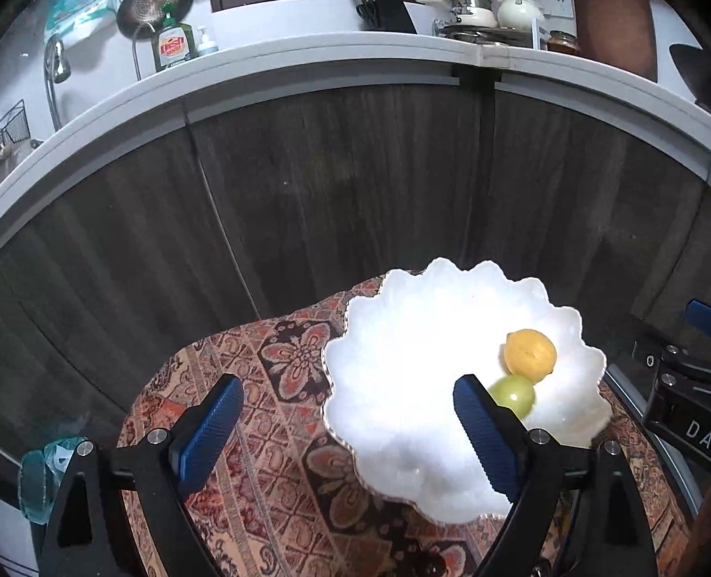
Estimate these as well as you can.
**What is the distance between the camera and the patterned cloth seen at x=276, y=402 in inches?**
11.2 inches.

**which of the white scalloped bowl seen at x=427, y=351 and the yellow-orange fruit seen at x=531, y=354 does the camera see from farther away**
The white scalloped bowl.

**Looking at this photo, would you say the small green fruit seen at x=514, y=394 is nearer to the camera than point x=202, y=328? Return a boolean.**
True

